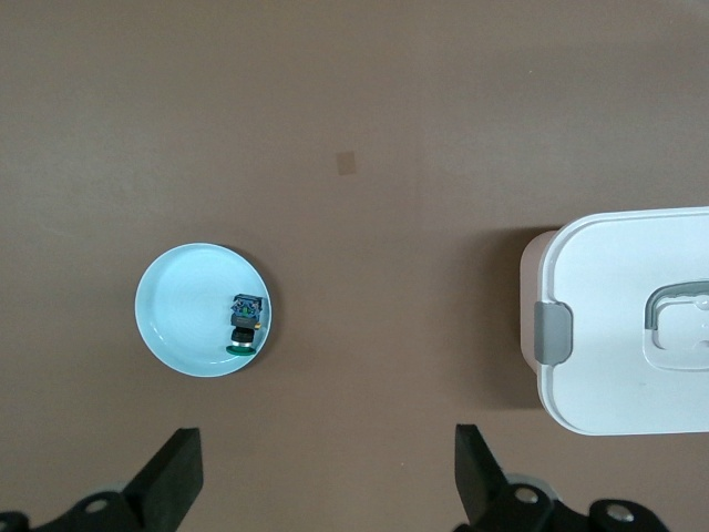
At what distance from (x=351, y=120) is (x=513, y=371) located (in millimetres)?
408

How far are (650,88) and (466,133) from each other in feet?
0.794

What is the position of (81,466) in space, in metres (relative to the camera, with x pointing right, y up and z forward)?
(-0.408, -0.288, 0.627)

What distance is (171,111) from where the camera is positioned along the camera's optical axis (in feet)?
1.838

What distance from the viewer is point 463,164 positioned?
564mm

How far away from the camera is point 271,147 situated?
0.564 meters

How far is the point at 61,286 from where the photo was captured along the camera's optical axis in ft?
1.945

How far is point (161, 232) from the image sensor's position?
58.1cm

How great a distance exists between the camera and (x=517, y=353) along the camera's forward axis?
1.955 ft

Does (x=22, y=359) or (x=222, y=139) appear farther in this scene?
(x=22, y=359)

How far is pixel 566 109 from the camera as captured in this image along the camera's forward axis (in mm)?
553

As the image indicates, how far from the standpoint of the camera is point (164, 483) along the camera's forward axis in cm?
12.1

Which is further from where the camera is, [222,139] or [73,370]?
[73,370]

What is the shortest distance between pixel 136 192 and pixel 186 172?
2.92 inches

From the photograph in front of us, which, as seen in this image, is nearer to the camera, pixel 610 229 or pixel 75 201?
pixel 610 229

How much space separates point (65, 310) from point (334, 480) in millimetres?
451

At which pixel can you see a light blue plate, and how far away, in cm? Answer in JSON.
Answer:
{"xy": [188, 311], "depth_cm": 59.3}

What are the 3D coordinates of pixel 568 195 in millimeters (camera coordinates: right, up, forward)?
(280, 100, 567)
